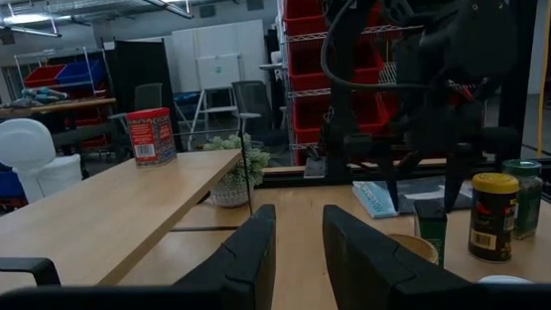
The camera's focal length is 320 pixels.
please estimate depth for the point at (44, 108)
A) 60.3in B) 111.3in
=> B)
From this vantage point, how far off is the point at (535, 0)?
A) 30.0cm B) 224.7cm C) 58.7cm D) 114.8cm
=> C)
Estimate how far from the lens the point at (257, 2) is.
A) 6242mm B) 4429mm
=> B)
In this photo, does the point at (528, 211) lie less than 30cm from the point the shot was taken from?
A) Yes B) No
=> B)
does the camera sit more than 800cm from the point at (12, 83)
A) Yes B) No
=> B)
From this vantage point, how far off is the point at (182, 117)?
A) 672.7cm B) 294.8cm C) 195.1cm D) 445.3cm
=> D)
